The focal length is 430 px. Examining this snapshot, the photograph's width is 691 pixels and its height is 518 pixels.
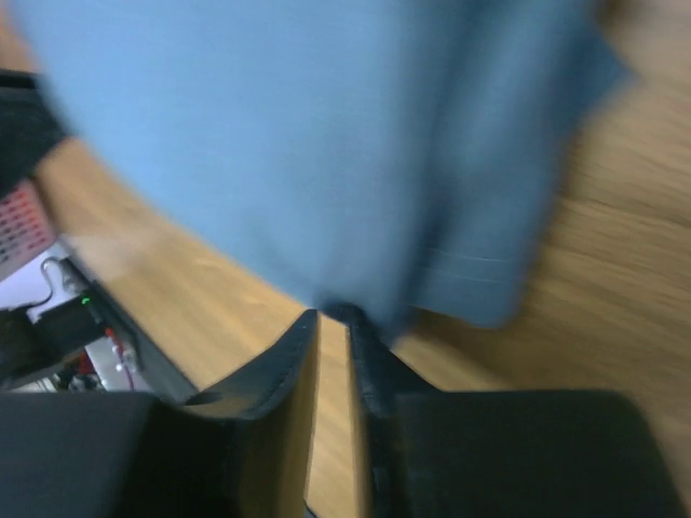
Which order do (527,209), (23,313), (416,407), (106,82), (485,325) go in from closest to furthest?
(416,407), (527,209), (485,325), (106,82), (23,313)

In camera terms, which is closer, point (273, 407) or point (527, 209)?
point (273, 407)

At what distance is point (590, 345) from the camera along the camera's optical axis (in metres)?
0.10

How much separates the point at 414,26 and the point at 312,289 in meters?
0.10

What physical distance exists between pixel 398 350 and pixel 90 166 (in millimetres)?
300

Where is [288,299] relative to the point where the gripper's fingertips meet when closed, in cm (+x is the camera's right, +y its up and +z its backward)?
(-2.3, 0.1, -5.4)

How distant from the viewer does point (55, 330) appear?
49.1cm

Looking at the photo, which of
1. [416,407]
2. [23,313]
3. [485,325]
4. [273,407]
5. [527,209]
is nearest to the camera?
[416,407]

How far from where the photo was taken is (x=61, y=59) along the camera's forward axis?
17.2 cm

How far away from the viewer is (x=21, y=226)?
1.598ft

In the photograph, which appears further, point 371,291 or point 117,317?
point 117,317

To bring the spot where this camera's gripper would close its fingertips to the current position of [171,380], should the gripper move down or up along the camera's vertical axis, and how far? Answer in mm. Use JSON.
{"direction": "down", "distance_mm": 107}

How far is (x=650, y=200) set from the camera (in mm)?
81

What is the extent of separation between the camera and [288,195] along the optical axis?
0.449 feet

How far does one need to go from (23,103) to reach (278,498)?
0.24 metres

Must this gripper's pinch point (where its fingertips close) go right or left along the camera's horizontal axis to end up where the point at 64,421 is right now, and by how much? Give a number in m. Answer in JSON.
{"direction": "left", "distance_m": 0.017}

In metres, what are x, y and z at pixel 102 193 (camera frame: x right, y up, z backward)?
(-0.197, 0.055, -0.340)

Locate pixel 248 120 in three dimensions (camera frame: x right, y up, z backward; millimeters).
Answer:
(-30, 43, -128)

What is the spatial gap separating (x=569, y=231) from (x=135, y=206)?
0.29m

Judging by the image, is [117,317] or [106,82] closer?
[106,82]

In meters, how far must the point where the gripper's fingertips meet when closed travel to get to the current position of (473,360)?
0.05

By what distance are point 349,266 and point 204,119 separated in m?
0.07

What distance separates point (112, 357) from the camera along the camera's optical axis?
1.735ft

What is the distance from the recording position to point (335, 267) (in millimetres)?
144

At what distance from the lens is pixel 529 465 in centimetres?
3.0

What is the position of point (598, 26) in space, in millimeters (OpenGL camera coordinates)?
(44, 41, -74)
